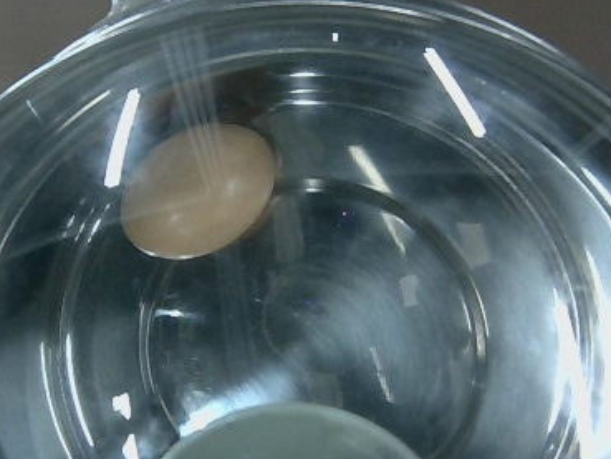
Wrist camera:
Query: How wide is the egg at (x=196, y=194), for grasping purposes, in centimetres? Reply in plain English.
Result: Width-wise, the egg at (x=196, y=194) comes in at 5.9 cm.
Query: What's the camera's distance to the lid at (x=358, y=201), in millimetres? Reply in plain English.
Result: The lid at (x=358, y=201) has a depth from the camera of 280 mm.
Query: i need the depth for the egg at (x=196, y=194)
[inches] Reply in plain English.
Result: The depth of the egg at (x=196, y=194) is 10.6 in.
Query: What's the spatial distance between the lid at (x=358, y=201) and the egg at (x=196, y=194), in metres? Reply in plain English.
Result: Between the lid at (x=358, y=201) and the egg at (x=196, y=194), the distance is 0.060 m.
